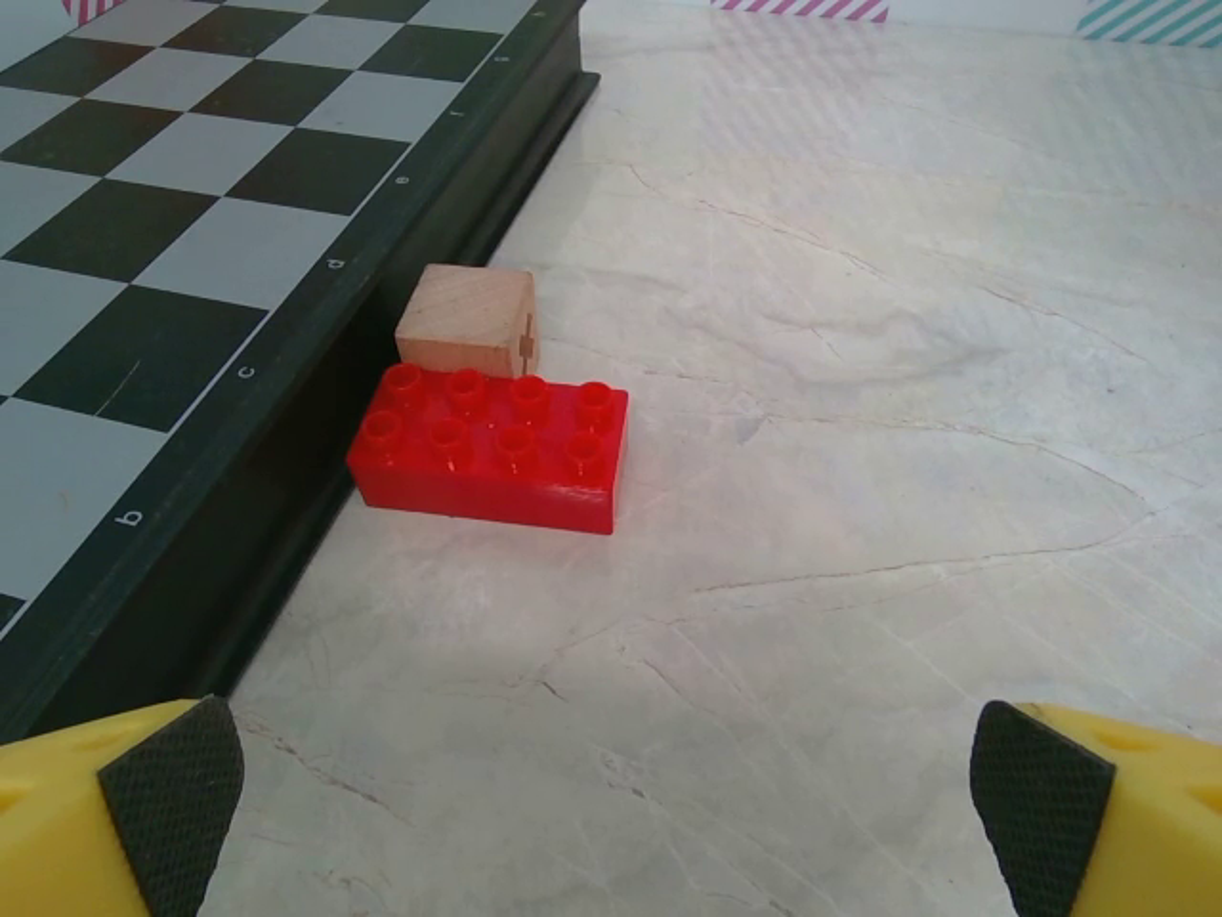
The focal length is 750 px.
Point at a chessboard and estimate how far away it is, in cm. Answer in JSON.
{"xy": [193, 230], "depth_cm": 19.7}
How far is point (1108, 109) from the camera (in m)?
0.315
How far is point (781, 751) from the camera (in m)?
0.151
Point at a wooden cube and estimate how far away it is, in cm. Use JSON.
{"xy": [466, 321], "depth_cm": 18.9}
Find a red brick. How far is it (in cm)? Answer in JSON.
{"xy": [491, 446], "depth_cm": 17.9}
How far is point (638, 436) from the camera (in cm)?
20.4
